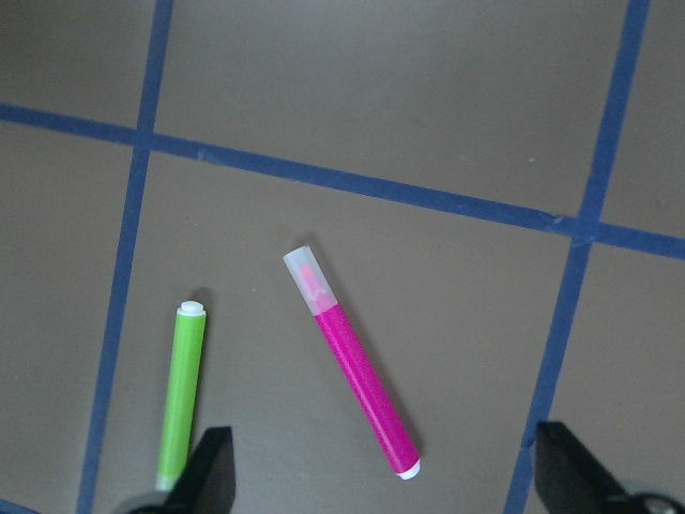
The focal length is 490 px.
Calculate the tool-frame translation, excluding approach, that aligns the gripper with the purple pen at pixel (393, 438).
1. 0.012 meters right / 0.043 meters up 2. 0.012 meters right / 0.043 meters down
2. 0.012 meters right / 0.043 meters down
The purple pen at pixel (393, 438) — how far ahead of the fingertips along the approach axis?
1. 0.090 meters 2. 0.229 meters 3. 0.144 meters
1. 0.090 meters
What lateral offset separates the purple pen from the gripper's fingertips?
0.012 meters right
